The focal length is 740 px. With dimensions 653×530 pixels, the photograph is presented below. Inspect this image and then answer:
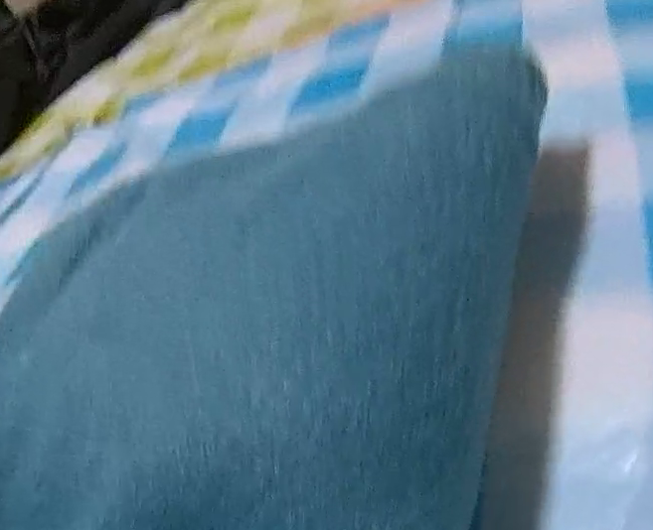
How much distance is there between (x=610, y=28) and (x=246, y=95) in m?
0.28

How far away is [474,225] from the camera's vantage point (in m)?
0.23

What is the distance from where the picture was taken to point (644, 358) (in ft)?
0.72

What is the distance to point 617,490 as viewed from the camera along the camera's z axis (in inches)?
7.57

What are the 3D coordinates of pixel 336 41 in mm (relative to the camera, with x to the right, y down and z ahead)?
(8, -180, 576)

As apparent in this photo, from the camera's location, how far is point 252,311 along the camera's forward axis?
216 millimetres

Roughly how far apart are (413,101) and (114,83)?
61.1 centimetres

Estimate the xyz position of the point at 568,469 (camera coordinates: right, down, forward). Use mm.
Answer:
(71, 58, 204)

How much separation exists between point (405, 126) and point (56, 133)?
2.093 feet

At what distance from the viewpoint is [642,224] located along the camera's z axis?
0.875 ft

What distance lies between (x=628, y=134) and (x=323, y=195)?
16.0 centimetres

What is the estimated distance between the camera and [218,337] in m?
0.21

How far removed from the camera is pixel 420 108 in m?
0.27

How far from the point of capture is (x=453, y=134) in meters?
0.25

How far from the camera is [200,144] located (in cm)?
53.2

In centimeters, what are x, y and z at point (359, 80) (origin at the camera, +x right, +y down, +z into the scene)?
(2.2, -12.5, 49.2)
